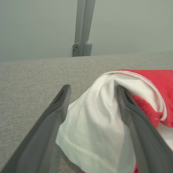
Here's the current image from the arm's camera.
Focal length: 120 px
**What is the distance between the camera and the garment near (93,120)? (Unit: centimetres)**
10.0

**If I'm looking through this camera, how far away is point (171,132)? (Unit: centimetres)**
13.5

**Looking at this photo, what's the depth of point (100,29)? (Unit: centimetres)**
54.8

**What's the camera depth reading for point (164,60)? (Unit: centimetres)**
35.9

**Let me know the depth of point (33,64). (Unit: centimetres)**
26.0

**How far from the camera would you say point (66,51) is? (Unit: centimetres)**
57.6

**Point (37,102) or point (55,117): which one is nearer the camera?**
point (55,117)

